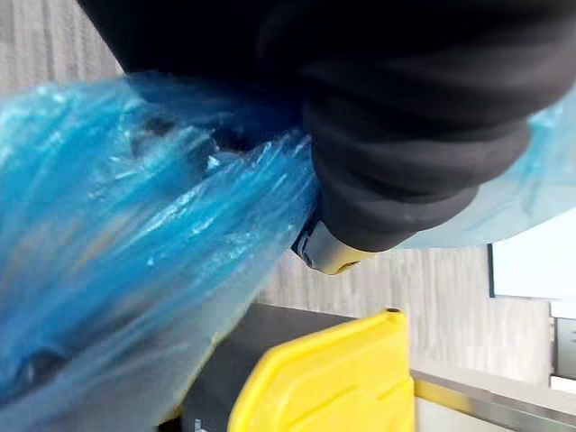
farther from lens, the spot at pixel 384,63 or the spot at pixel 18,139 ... The spot at pixel 18,139.
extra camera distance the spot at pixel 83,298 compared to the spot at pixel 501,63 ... 3 centimeters.
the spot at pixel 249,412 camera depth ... 25 centimeters.
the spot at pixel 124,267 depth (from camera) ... 7 centimeters.
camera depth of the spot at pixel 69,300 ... 7 centimeters.
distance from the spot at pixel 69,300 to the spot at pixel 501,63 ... 10 centimeters.
